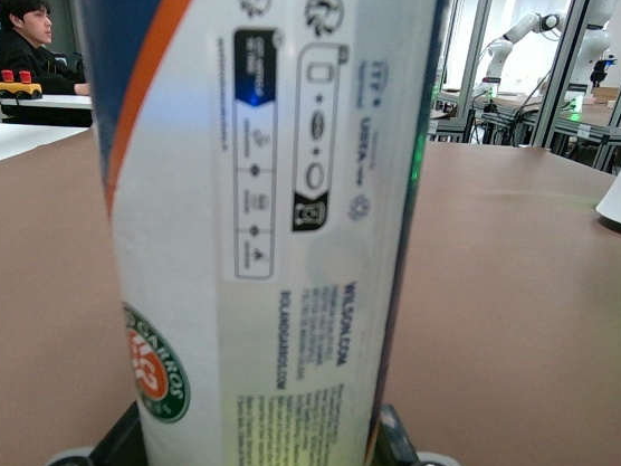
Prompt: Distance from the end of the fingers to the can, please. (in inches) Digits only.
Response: 5.1

